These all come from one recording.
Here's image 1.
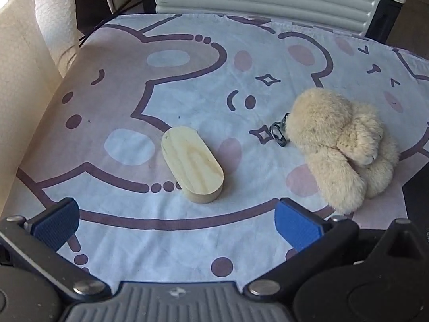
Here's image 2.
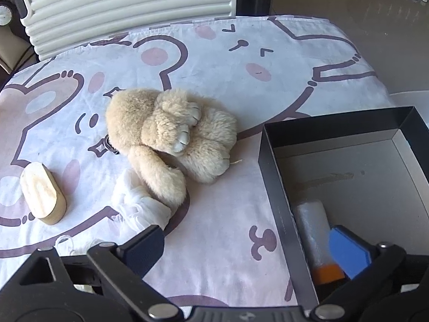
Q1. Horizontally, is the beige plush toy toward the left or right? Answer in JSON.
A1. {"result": "left"}

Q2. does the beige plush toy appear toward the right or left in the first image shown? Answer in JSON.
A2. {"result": "right"}

